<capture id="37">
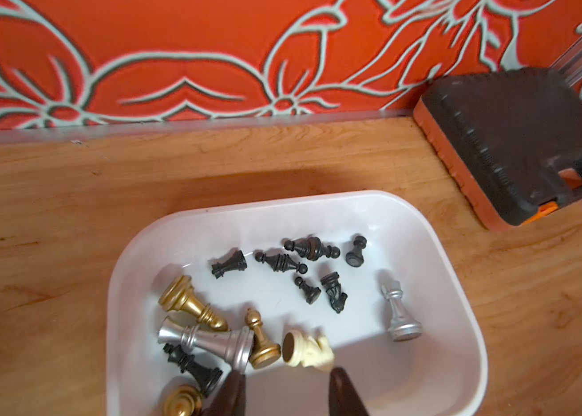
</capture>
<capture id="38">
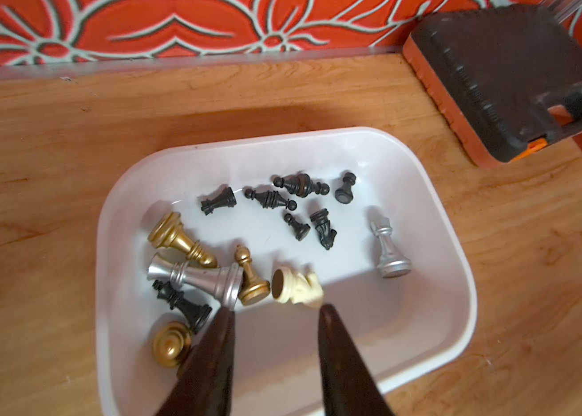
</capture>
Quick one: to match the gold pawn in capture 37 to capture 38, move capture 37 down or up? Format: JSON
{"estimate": "up"}
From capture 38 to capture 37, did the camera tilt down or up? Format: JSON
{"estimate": "up"}
